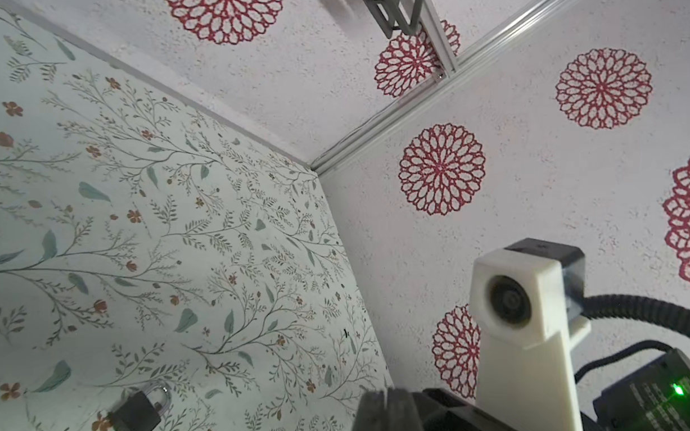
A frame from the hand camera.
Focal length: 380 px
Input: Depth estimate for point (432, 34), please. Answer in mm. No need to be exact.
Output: It's 720mm away.
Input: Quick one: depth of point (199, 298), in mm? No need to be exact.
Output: Roughly 481mm from the viewpoint.
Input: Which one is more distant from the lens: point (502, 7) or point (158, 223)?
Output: Point (502, 7), it's more distant.
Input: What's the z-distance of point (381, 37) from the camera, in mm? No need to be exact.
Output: It's about 729mm away.
